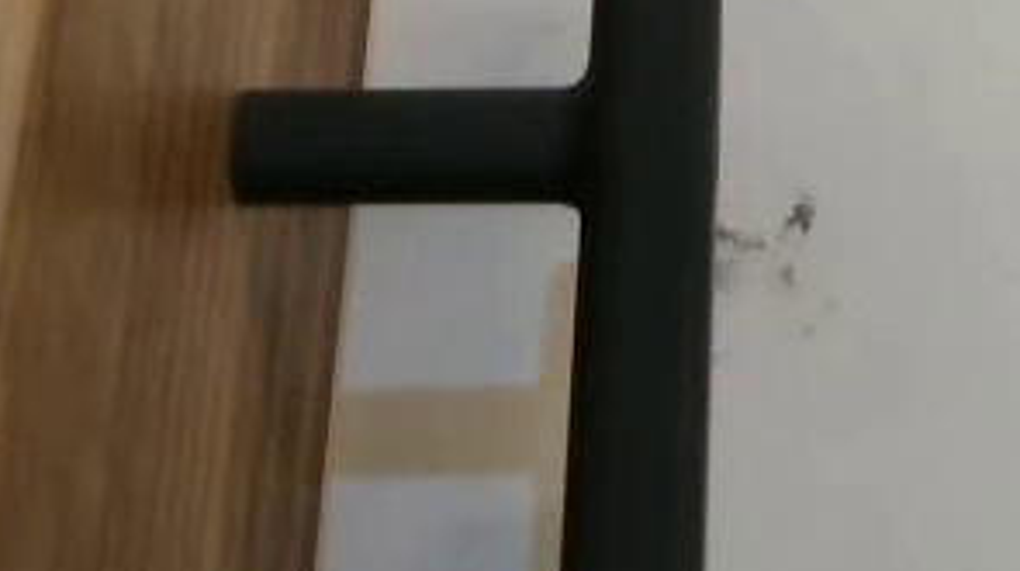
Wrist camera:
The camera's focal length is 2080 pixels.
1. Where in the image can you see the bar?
(x=631, y=524)
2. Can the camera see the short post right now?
Yep
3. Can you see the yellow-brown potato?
Nope
